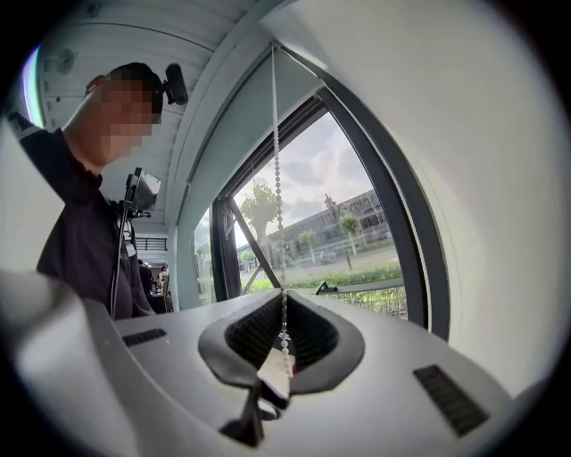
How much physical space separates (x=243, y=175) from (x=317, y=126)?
0.451m

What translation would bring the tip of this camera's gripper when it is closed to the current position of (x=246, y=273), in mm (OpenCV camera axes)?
(-263, 276, 781)

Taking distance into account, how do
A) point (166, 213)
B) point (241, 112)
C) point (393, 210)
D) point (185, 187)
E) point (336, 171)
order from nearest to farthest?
point (393, 210)
point (336, 171)
point (241, 112)
point (185, 187)
point (166, 213)

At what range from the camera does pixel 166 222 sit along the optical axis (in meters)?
2.710

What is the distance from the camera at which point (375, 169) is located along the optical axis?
23.6 centimetres

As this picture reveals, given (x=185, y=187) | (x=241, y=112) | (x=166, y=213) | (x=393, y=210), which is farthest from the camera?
(x=166, y=213)

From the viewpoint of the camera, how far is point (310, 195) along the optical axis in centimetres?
58.1

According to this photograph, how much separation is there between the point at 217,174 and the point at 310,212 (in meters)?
0.614

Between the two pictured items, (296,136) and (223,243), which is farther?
(223,243)

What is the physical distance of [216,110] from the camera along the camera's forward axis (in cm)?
81.8

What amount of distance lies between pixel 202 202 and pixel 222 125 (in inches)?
23.97

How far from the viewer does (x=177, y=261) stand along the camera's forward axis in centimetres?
210.2

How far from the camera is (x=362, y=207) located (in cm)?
49.1

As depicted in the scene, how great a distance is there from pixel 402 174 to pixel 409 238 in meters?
0.113

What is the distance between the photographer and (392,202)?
0.702 feet

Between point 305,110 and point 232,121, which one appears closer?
point 305,110

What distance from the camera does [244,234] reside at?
2.854 feet

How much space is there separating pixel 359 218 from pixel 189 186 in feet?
6.230

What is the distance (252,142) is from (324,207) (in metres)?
0.414

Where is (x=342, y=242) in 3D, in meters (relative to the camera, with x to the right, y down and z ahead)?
(0.252, 0.072, 0.572)

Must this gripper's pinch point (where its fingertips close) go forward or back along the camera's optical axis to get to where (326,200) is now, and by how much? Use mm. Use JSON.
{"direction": "forward", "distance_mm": 438}

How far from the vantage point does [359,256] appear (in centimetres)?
54.2

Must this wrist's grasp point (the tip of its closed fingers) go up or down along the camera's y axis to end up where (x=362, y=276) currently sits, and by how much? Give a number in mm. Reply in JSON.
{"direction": "down", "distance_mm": 176}

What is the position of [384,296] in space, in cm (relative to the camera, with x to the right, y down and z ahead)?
(45.2, 32.5, 49.7)

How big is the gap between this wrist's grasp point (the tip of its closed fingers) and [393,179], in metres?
0.274

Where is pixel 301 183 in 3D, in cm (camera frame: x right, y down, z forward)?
(7.0, -19.4, 59.3)

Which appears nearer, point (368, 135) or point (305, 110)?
point (368, 135)
